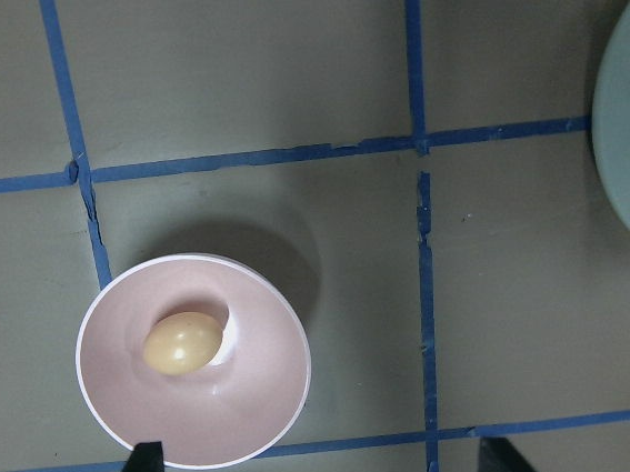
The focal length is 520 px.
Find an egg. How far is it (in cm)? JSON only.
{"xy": [183, 341], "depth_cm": 35.6}
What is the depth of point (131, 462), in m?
0.13
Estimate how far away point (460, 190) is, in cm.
37.1
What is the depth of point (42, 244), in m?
0.38
